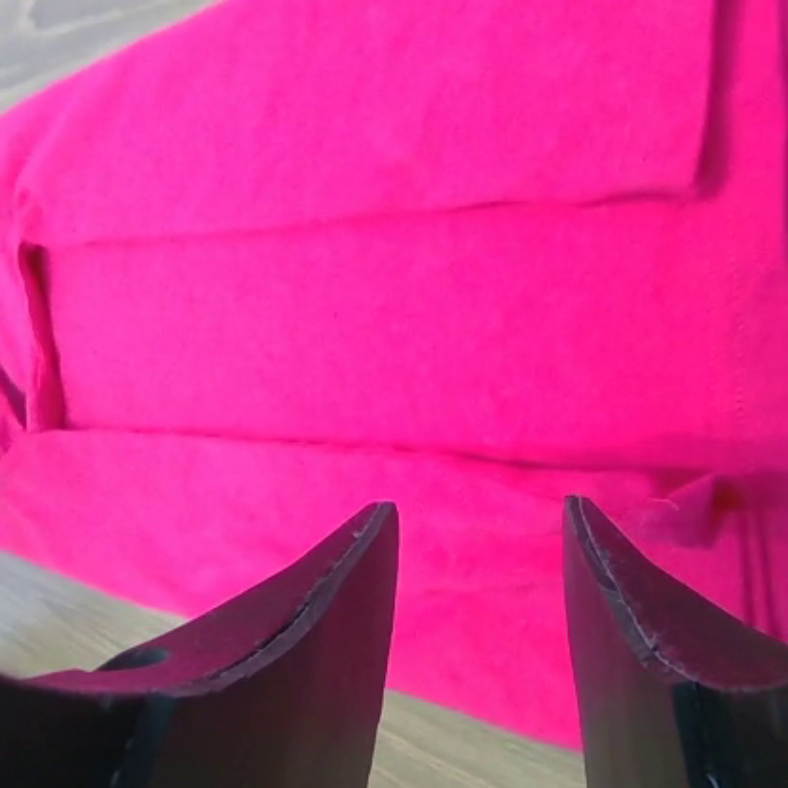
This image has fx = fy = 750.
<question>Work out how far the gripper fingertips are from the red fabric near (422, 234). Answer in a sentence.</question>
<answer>It's 5.0 inches.</answer>
